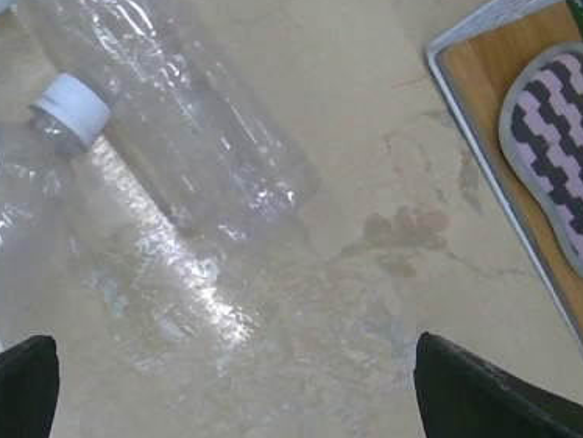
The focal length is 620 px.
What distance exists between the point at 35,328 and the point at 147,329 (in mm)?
59

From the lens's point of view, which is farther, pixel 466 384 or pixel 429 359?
pixel 429 359

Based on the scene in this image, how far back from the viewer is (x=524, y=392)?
0.343 feet

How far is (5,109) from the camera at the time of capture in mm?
303

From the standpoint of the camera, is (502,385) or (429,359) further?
(429,359)

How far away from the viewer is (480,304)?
40.5 centimetres

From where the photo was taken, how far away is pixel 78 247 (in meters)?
0.316

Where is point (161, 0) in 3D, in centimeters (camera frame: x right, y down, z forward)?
(-6.2, -10.3, 29.7)

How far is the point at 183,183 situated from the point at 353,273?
0.416 ft

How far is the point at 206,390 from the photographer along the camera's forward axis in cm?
34.1

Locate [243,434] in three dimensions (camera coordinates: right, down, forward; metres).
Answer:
(-0.028, 0.126, 0.349)

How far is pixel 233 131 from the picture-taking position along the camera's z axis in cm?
28.9

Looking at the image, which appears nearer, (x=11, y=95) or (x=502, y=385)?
(x=502, y=385)

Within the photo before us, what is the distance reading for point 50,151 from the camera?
0.275 metres

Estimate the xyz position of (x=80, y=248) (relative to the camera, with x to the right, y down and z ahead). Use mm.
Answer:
(-111, 15, 316)

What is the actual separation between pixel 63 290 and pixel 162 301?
53 millimetres

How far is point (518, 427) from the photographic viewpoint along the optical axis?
0.306 feet

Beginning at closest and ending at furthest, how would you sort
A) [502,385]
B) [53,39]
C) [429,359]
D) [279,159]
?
1. [502,385]
2. [429,359]
3. [279,159]
4. [53,39]

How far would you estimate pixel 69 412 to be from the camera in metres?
0.314

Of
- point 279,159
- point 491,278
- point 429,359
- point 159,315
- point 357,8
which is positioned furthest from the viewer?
point 491,278

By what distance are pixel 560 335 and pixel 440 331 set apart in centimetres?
9.6

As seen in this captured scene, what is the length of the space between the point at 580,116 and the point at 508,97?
0.048m

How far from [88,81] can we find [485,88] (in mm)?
233
